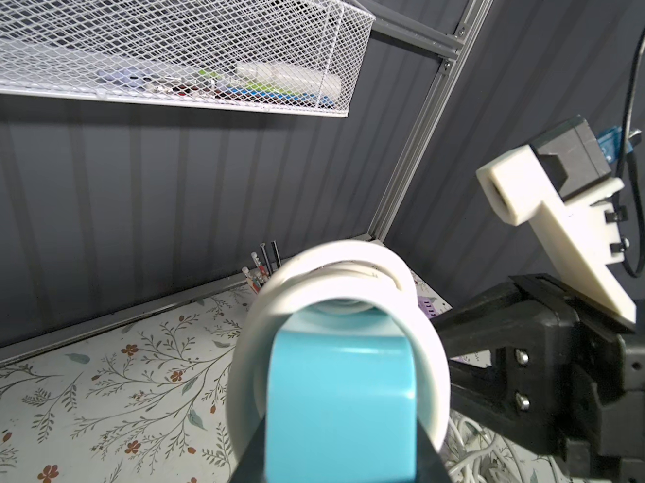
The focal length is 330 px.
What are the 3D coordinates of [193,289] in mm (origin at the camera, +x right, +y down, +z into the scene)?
(-223, 77, 581)

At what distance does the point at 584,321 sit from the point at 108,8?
1.310ft

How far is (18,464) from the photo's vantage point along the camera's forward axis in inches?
13.90

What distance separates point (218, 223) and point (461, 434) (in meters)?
0.50

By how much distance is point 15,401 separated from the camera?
39.1cm

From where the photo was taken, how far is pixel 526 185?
144 mm

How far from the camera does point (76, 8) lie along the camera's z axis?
273 mm

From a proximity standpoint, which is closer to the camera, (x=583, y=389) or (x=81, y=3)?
(x=583, y=389)

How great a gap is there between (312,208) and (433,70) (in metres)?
0.37

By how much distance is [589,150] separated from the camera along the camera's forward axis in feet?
0.45

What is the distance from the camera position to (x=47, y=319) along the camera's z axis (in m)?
0.47

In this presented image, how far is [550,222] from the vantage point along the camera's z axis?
0.15 meters

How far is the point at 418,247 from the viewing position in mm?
836

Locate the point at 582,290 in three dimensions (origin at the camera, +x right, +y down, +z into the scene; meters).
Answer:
(0.127, 0.022, 0.155)

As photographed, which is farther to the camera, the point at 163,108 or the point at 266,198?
the point at 266,198

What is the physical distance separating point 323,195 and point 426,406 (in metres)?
0.60

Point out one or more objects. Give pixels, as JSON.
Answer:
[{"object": "coil", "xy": [340, 267]}, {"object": "strip", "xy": [340, 399]}]

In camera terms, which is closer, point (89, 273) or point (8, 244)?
point (8, 244)
